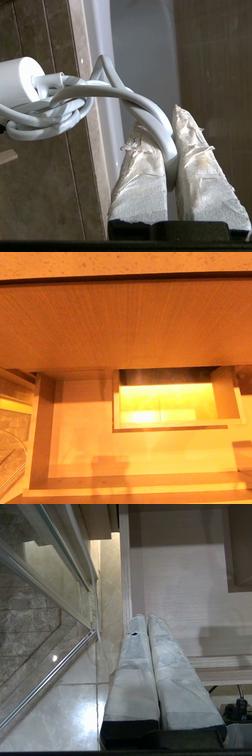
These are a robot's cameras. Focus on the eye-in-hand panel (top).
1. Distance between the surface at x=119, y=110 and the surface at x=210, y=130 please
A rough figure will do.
~81 centimeters
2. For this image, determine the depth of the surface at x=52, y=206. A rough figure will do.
~61 centimeters
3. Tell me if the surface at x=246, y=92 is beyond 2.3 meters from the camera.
no
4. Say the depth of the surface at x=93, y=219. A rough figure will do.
~56 centimeters
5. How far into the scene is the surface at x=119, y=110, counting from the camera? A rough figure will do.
~56 centimeters
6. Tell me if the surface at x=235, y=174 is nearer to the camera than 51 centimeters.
no
